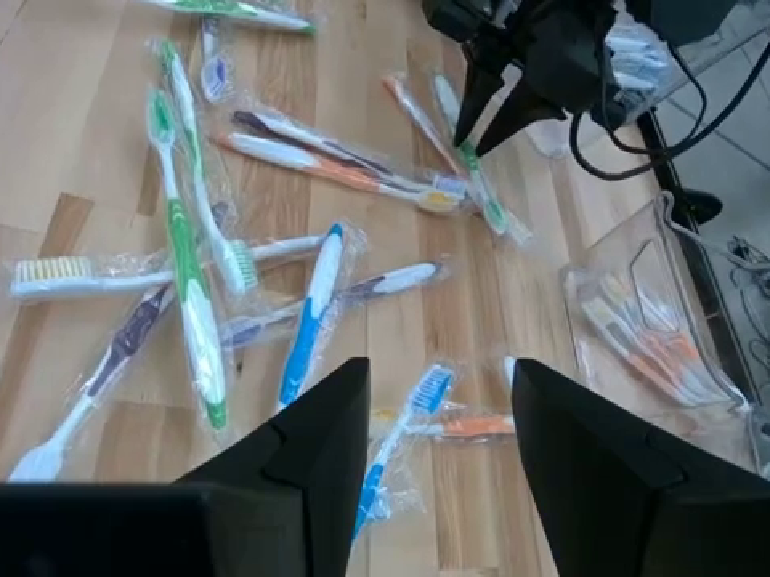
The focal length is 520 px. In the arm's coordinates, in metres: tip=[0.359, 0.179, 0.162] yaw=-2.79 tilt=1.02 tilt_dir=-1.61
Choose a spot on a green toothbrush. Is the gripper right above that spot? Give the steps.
Green toothbrush: pixel (194, 305)
Spot straight below the gripper: (217, 502)
Gap right in the image: about -0.031 m
Gap up in the image: about 0.081 m
Image right, in the arm's axes = (cos(yaw), sin(yaw)) = (cos(-2.79), sin(-2.79)) = (-0.939, -0.344)
Image up, in the arm's axes = (-sin(yaw), cos(yaw)) = (0.344, -0.939)
Move = gap right * image right + gap up * image up = -0.031 * (-0.939, -0.344) + 0.081 * (0.344, -0.939) = (0.057, -0.065) m
Target = tip + move = (0.359, 0.179) + (0.057, -0.065) = (0.416, 0.114) m
Distance to move = sqrt(0.057^2 + (-0.065)^2) = 0.086 m
Lined up (within 0.02 m)? 0.086 >= 0.02, so no
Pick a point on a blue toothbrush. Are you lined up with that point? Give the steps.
Blue toothbrush: pixel (326, 266)
Spot straight below the gripper: (217, 502)
Gap right in the image: about 0.034 m
Gap up in the image: about 0.127 m
Image right, in the arm's axes = (cos(yaw), sin(yaw)) = (cos(-2.79), sin(-2.79)) = (-0.939, -0.344)
Image up, in the arm's axes = (-sin(yaw), cos(yaw)) = (0.344, -0.939)
Move = gap right * image right + gap up * image up = 0.034 * (-0.939, -0.344) + 0.127 * (0.344, -0.939) = (0.012, -0.131) m
Target = tip + move = (0.359, 0.179) + (0.012, -0.131) = (0.371, 0.048) m
Distance to move = sqrt(0.012^2 + (-0.131)^2) = 0.132 m
Lined up (within 0.02 m)? 0.132 >= 0.02, so no
